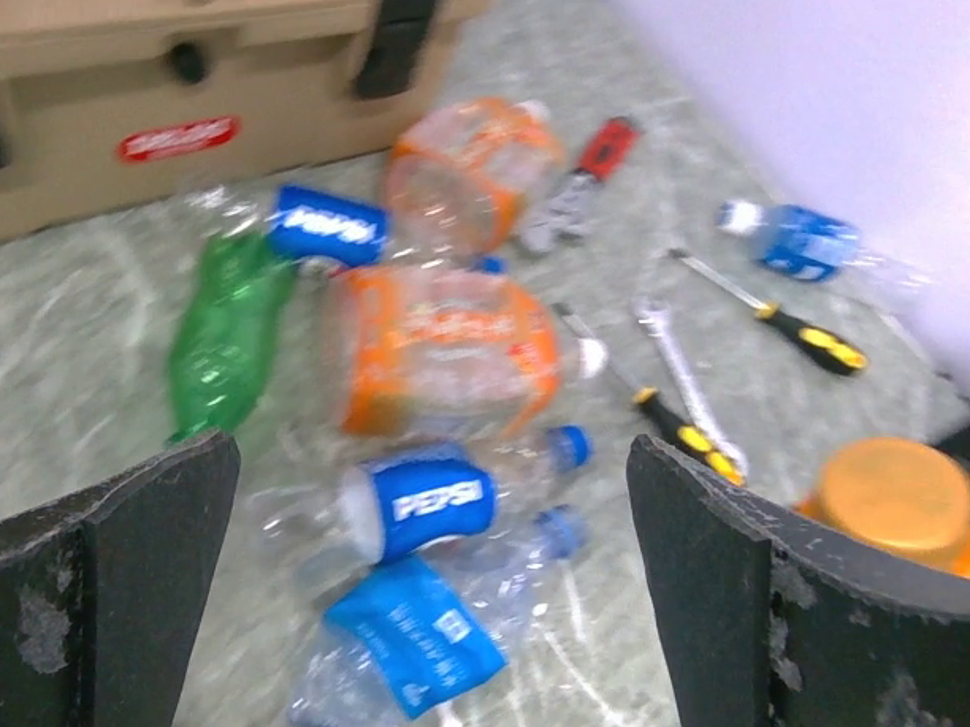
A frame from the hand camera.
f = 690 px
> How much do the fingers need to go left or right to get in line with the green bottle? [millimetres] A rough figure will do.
131 millimetres to the left
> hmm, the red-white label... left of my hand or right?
left
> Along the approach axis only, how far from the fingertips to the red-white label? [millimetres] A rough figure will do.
307 millimetres
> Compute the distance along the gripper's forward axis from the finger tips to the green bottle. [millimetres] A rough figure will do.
175 millimetres
